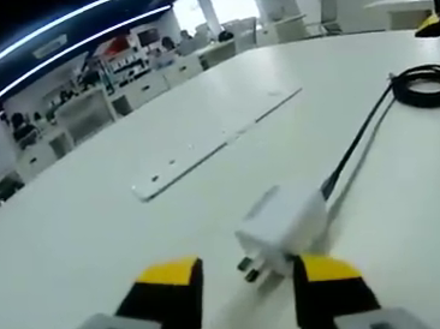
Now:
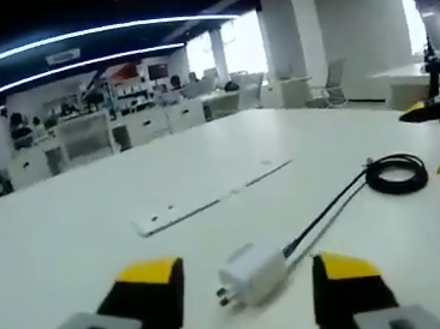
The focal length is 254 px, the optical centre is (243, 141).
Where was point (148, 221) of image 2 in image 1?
[148, 183]
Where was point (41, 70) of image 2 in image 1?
[32, 65]
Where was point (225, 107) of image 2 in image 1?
[222, 57]
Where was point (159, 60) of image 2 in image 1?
[147, 26]
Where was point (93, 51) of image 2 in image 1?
[79, 33]
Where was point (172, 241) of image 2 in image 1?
[177, 201]
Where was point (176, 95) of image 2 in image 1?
[170, 55]
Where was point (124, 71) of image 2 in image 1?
[115, 45]
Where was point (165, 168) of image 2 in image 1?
[165, 123]
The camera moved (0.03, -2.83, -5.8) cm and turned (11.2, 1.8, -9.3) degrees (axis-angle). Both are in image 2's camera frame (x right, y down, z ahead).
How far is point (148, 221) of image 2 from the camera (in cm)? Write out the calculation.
Same point in image 1: (148, 183)
Lens distortion: too large to triangulate
Estimated depth: about 33.7 cm
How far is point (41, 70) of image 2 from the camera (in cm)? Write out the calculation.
Same point in image 1: (32, 65)
Lens distortion: too large to triangulate
Estimated depth: about 445.5 cm
